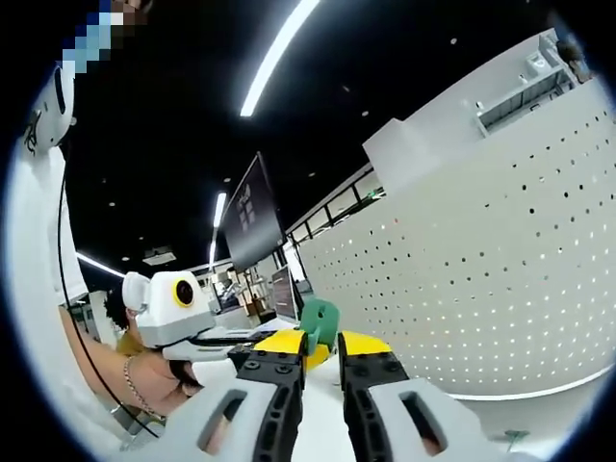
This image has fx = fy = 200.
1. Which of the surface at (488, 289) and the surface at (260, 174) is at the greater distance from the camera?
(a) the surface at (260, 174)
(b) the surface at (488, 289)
(a)
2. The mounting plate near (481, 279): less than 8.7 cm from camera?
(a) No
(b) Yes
(a)
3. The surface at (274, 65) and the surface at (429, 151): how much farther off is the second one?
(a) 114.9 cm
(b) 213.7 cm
(a)
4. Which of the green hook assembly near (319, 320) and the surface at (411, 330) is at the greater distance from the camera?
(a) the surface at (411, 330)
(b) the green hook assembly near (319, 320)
(a)
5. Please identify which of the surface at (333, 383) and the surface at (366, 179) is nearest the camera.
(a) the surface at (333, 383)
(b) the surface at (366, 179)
(a)
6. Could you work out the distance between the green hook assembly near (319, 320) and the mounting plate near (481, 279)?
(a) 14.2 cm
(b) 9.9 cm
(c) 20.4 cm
(c)
